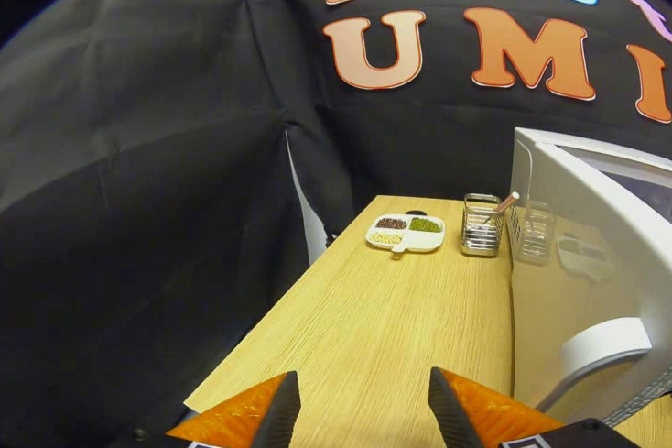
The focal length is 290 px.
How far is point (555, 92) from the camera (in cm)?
54.1
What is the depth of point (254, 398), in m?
0.108
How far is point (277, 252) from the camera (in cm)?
106.6
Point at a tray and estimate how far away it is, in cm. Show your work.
Location: (421, 241)
Endpoints: (366, 233), (444, 233)
Span in pixels = 444 − 366 = 78 px
True span ≈ 17.2 cm
Distance = focal length × true span / span in pixels = 290 × 17.2 / 78 = 63.9 cm
